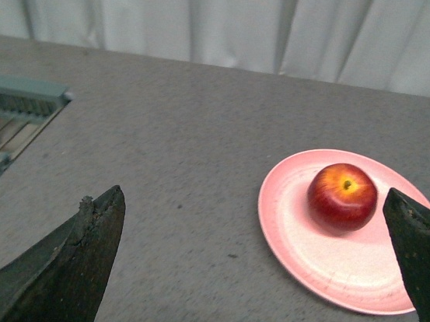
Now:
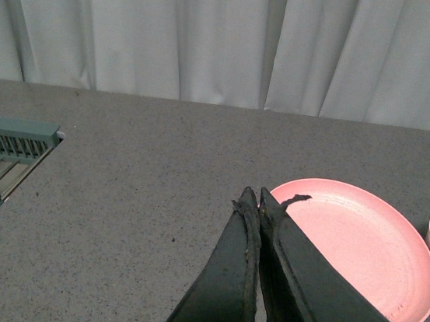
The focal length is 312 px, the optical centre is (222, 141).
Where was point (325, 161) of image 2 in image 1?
[340, 131]
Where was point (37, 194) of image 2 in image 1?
[45, 155]
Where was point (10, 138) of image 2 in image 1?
[20, 98]
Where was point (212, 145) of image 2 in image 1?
[223, 111]
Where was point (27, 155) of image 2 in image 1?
[38, 115]
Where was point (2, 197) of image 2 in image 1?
[12, 158]
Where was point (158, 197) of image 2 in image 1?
[165, 162]
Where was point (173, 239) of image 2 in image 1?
[180, 206]
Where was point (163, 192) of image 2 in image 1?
[171, 158]
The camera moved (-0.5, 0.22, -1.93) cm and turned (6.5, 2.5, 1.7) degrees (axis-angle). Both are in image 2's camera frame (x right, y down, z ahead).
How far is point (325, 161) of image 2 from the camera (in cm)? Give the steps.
In image 1: (340, 131)
Lens distortion: small
Corrected for the turn = (340, 131) rotated by (-6.5, -2.5, -1.7) degrees = (325, 163)
Disparity in y = 163 - 161 = 2 px, too small to triangulate
Estimated depth: about 57.3 cm
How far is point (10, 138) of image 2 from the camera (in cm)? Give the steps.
In image 1: (20, 98)
Lens distortion: small
Corrected for the turn = (20, 98) rotated by (-6.5, -2.5, -1.7) degrees = (1, 139)
Disparity in x = 1 - 10 = -9 px, too small to triangulate
Estimated depth: about 61.2 cm
